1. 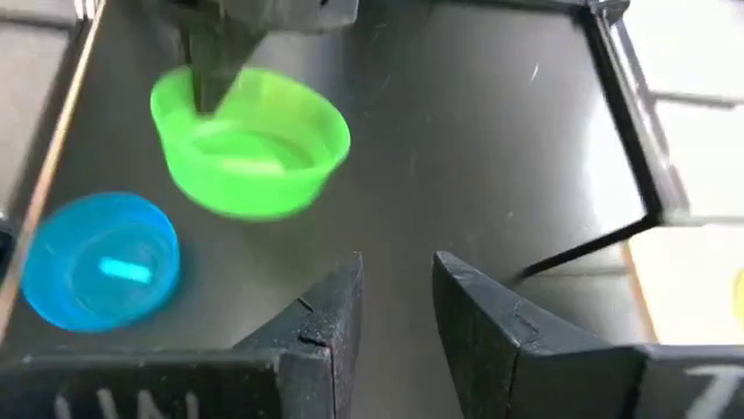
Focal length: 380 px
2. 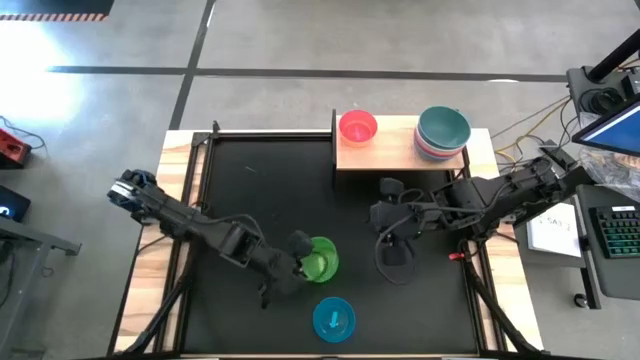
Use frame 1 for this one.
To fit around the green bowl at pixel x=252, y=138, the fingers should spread 10.6 centimetres.
